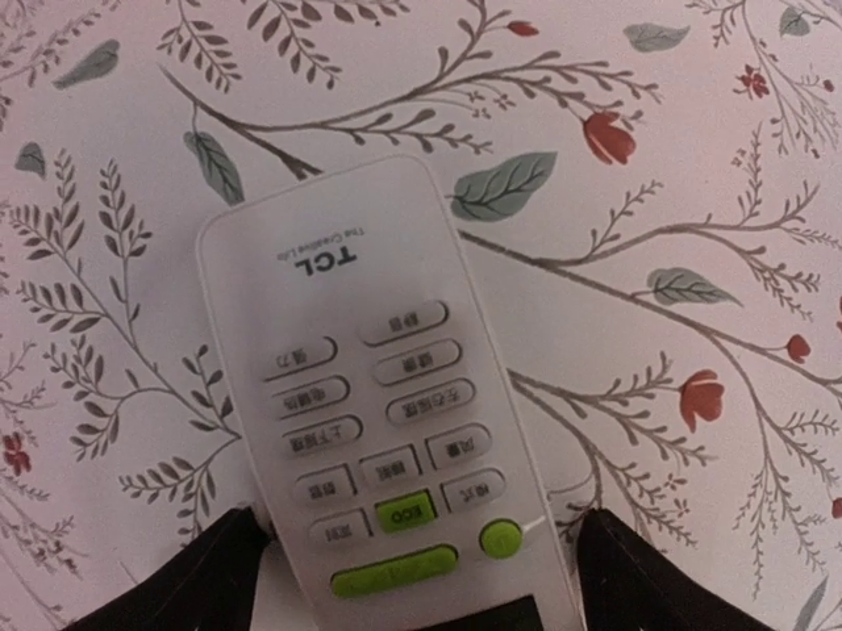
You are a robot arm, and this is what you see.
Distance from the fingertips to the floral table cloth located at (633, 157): one hundred twelve millimetres.
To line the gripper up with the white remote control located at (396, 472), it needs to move four millimetres left.
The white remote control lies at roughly eighty-four millimetres from the camera.
